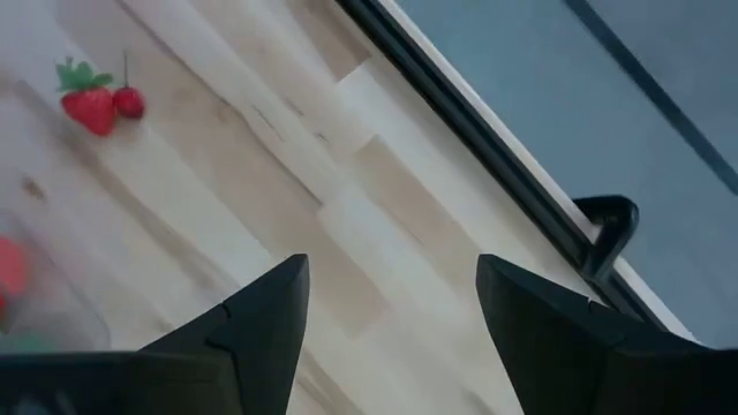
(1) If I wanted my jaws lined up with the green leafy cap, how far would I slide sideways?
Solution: Left 8.4 in
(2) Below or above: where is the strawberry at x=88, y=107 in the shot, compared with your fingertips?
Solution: Above
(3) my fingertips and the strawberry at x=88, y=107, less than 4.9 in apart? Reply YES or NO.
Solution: NO
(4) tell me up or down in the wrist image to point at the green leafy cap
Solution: Up
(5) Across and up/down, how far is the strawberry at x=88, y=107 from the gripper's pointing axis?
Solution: Left 8.1 in, then up 1.1 in
